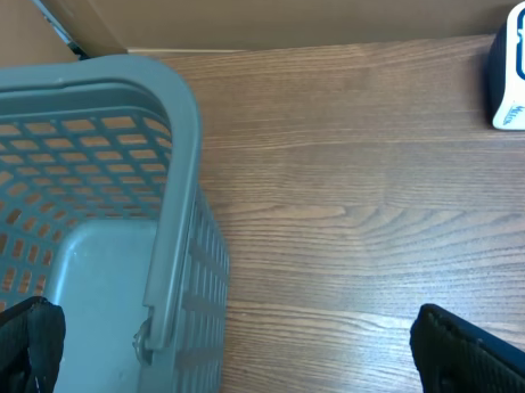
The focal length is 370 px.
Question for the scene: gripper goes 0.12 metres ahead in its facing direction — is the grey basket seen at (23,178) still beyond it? Yep
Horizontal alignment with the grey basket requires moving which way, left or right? left
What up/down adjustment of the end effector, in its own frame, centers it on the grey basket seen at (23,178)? 0.087 metres down
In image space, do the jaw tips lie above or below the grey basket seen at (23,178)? Below
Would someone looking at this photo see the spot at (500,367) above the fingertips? Nope
